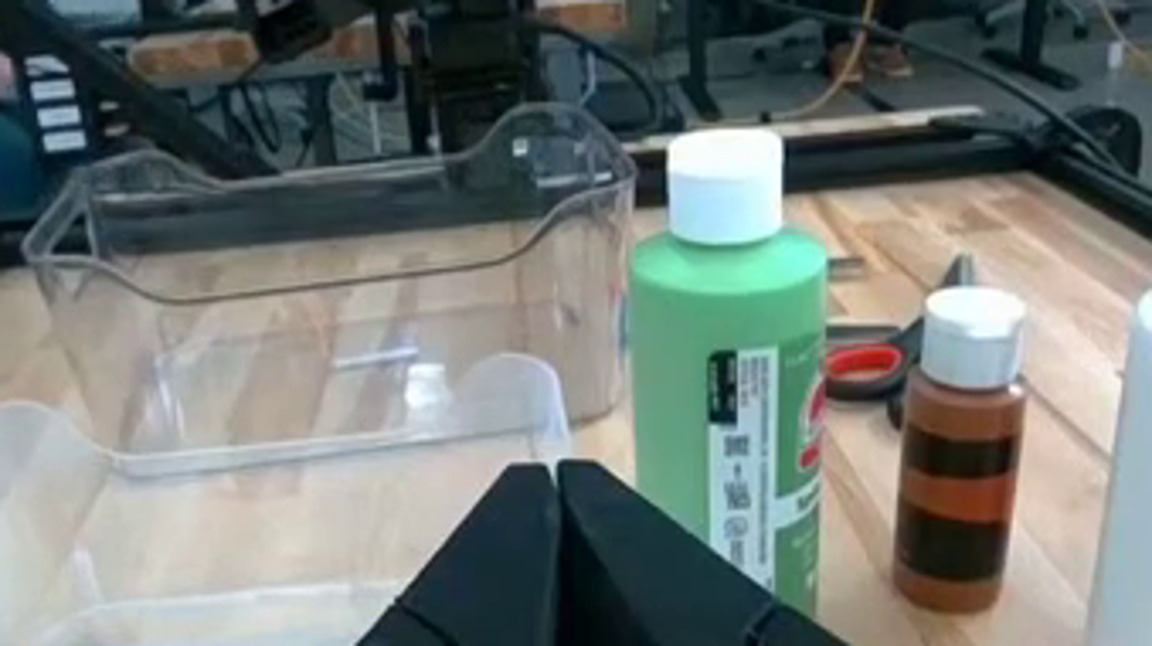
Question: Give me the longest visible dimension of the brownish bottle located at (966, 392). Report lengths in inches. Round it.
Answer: It's 4 inches long.

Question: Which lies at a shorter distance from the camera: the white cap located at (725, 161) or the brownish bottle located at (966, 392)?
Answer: The white cap is closest.

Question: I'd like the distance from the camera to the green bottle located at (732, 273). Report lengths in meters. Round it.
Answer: Maybe 0.26 meters.

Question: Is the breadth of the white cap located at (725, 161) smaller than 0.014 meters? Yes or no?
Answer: no

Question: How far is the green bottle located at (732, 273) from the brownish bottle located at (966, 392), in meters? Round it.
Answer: I'd say 0.11 meters.

